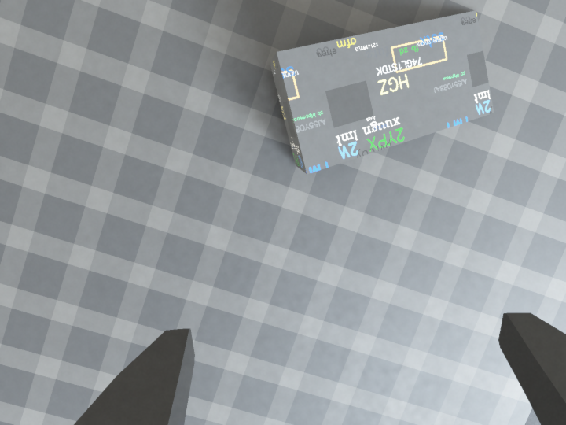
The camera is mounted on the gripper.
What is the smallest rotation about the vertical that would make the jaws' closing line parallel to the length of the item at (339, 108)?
Roughly 12°

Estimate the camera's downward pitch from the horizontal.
Roughly 79°

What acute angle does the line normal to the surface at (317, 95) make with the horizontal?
Roughly 67°

